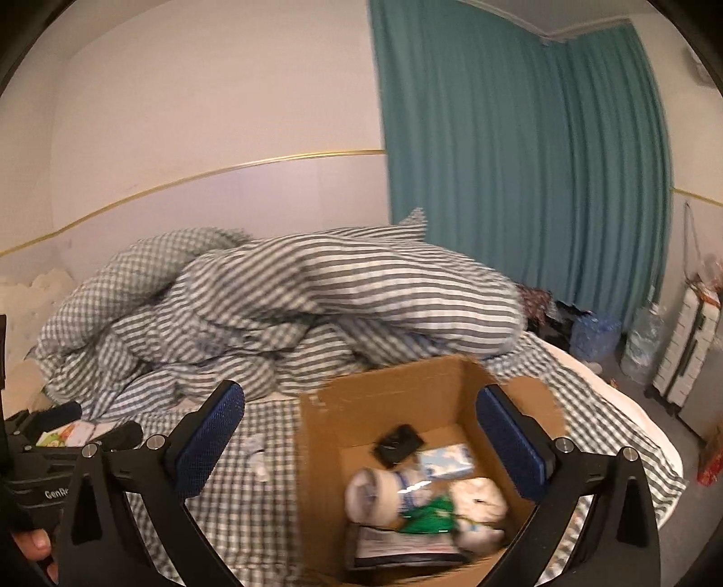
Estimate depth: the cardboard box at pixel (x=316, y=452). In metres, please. The range from the camera to the cardboard box at pixel (x=316, y=452) is 0.297 metres.
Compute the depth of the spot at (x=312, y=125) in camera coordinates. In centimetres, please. The depth of the spot at (x=312, y=125) is 112.8 centimetres.
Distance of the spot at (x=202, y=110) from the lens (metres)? The spot at (x=202, y=110) lies at roughly 0.953 metres from the camera.
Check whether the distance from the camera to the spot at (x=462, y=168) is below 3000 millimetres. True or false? True
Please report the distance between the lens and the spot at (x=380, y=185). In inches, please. The z-distance from the camera to the spot at (x=380, y=185) is 52.0 inches.
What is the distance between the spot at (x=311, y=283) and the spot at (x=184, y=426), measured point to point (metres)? A string stretched from the spot at (x=311, y=283) to the spot at (x=184, y=426) would measure 0.402 metres.
